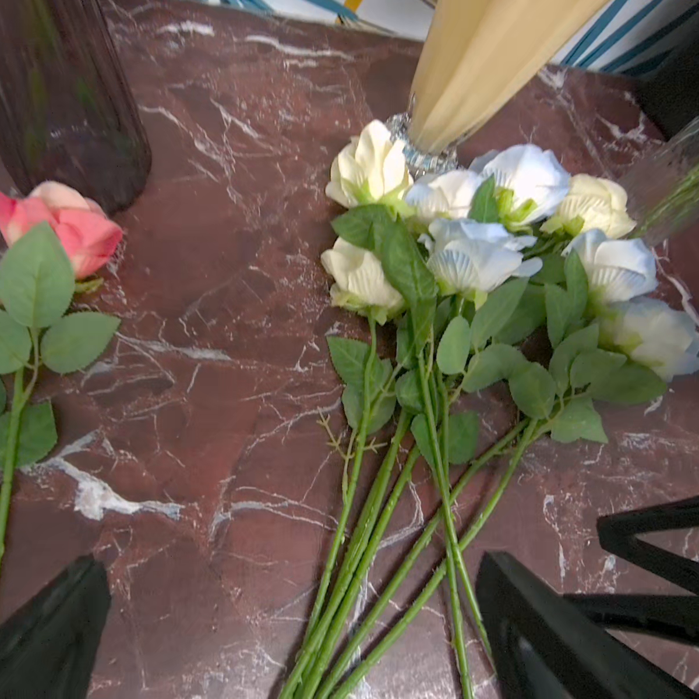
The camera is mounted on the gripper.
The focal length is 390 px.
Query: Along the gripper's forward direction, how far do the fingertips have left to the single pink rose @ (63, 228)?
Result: Around 19.2 cm
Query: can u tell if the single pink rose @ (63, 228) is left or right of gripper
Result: Left
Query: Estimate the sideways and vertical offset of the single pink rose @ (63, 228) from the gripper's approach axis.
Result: Left: 14.5 cm, then up: 3.9 cm
